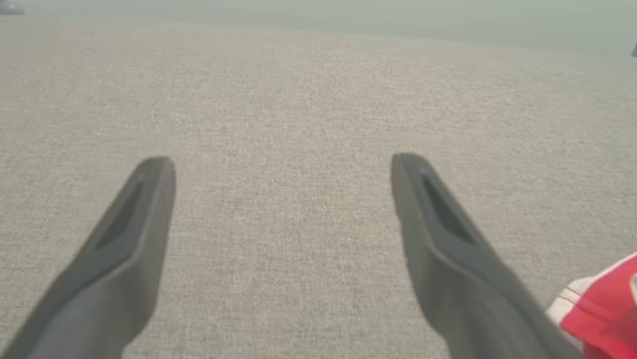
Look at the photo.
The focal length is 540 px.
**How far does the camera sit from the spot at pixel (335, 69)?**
42.0 cm

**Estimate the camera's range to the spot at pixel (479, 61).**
47.1 cm

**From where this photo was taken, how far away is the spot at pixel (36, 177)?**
28.2 cm

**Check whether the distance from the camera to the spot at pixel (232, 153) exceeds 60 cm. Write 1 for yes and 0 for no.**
0

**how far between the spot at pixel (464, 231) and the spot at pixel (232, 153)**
24.1 cm

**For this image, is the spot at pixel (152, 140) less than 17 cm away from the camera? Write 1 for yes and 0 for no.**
0

